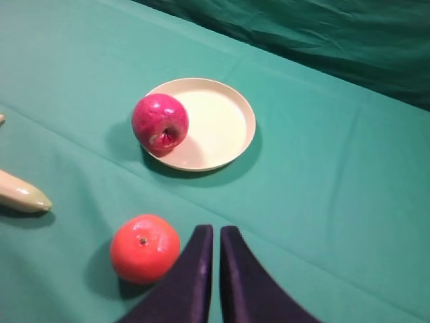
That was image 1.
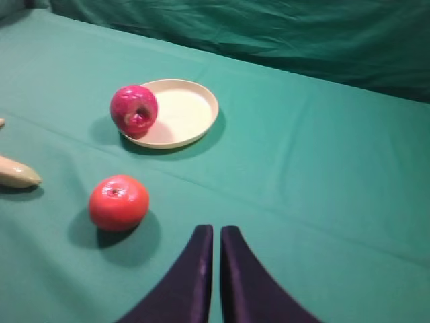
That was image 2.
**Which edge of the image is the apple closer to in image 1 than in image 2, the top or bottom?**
top

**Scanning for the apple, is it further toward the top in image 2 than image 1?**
no

